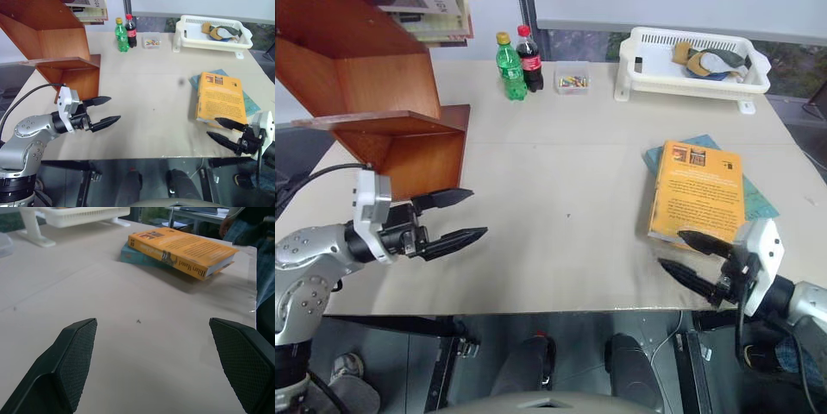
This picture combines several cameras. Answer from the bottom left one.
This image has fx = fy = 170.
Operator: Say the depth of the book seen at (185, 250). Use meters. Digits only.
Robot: 0.387
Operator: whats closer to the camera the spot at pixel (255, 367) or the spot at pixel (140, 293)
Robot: spot at pixel (255, 367)
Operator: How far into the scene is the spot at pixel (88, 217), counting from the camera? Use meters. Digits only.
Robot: 0.545
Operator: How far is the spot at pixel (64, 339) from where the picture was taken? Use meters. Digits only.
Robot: 0.070
